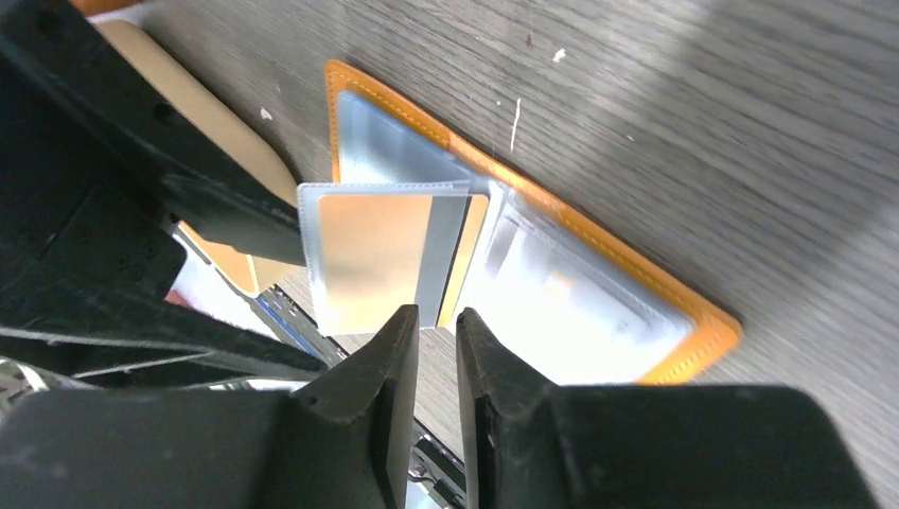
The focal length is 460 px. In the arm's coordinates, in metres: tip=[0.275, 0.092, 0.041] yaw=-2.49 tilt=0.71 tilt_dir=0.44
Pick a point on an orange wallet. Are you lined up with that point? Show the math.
Orange wallet: at (712, 338)
Where the gripper would land if lowered straight down: (484, 271)
Gap right in the image: about 0.072 m
Gap up in the image: about 0.017 m (as if seen from straight overhead; perspective puts the point's pixel below the landing spot)
Image right, in the arm's axes = (cos(yaw), sin(yaw)) = (cos(-2.49), sin(-2.49)) = (-0.795, -0.606)
Image up, in the arm's axes = (-sin(yaw), cos(yaw)) = (0.606, -0.795)
Move = gap right * image right + gap up * image up = 0.072 * (-0.795, -0.606) + 0.017 * (0.606, -0.795) = (-0.047, -0.057) m
Goal = tip + move = (0.275, 0.092) + (-0.047, -0.057) = (0.228, 0.035) m
Length of the move = sqrt((-0.047)^2 + (-0.057)^2) = 0.074 m
Lined up (within 0.02 m)? 0.074 >= 0.02, so no
